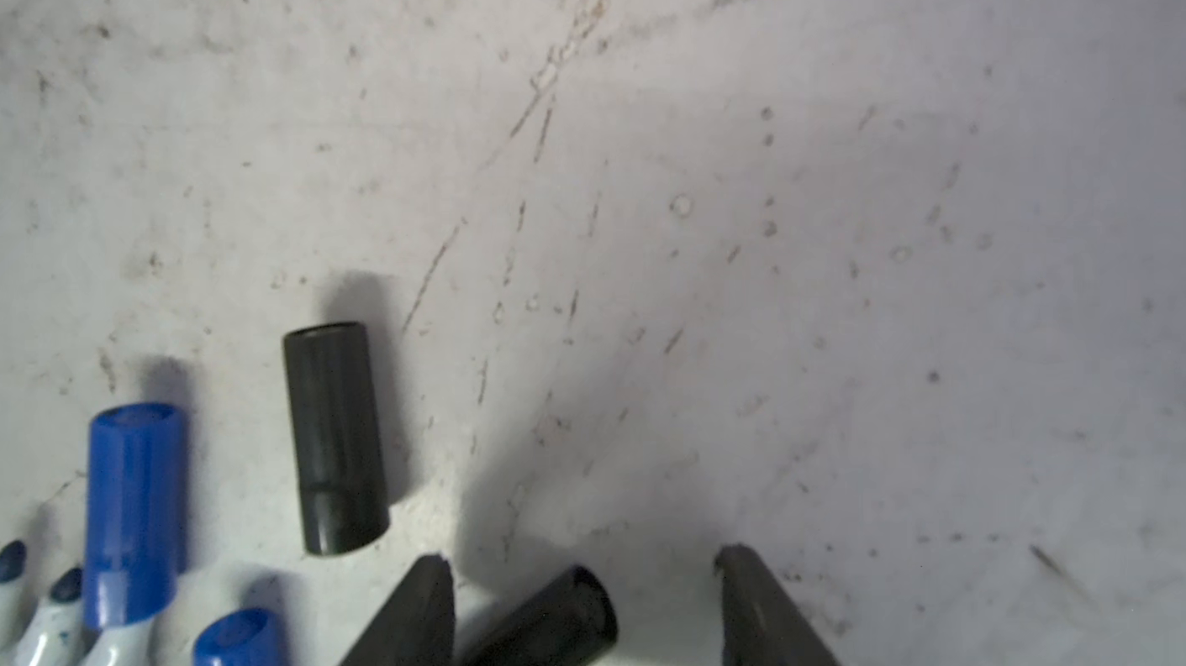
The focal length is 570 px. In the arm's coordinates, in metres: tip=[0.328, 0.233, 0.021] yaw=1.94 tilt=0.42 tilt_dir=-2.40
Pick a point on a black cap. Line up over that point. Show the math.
Black cap: pixel (533, 649)
Spot straight below the gripper: (575, 566)
Offset right in the picture ≈ -0.007 m
Offset up in the picture ≈ -0.011 m
Picture right, in the arm's axes = (cos(yaw), sin(yaw)) = (cos(1.94), sin(1.94)) = (-0.361, 0.933)
Picture up, in the arm's axes = (-sin(yaw), cos(yaw)) = (-0.933, -0.361)
Move = offset right × picture right + offset up × picture up = -0.007 × (-0.361, 0.933) + (-0.011) × (-0.933, -0.361) = (0.013, -0.003) m
Target = tip + move = (0.328, 0.233) + (0.013, -0.003) = (0.341, 0.230) m
Length of the move = √(0.013² + (-0.003)²) = 0.013 m
Already lined up (within 0.02 m)? 0.013 < 0.02, so yes
